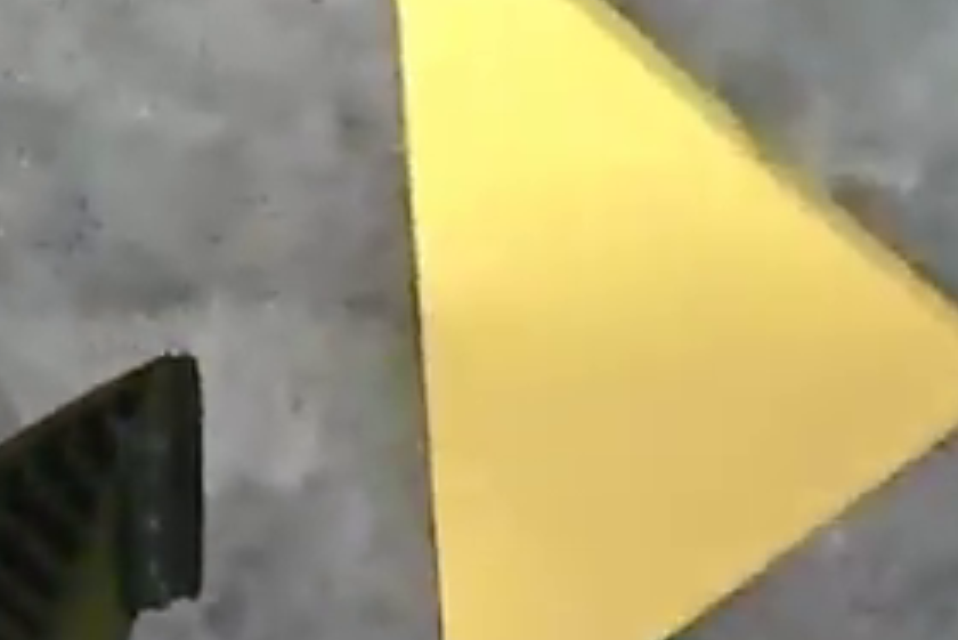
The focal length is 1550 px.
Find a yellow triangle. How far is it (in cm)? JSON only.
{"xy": [617, 337], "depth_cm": 14.1}
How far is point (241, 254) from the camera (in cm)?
15.1
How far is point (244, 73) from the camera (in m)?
0.143
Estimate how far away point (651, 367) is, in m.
0.142
